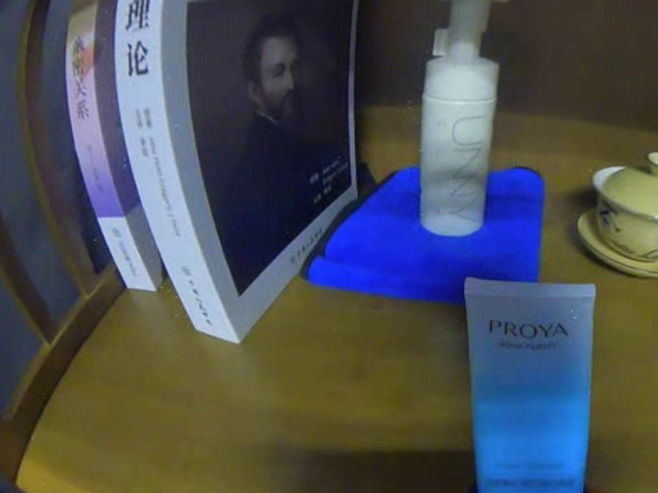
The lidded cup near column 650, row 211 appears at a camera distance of 20.5 cm.
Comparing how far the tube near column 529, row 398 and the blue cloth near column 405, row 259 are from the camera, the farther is the blue cloth.
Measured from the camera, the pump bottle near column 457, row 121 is 23.4 cm away.
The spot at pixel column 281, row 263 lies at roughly 27.2 cm from the camera.
